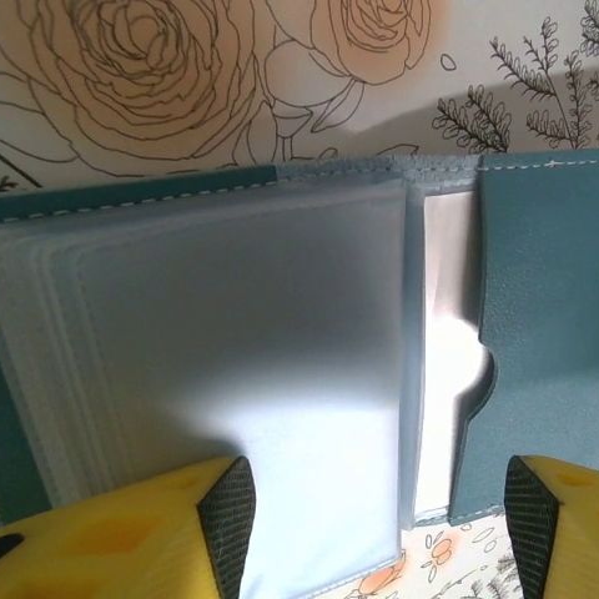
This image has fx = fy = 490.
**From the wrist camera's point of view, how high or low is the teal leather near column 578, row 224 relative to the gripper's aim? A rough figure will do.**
40 mm up.

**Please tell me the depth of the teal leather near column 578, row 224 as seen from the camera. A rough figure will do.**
About 109 mm.

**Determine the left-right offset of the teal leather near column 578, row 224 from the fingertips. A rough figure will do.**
45 mm to the right.

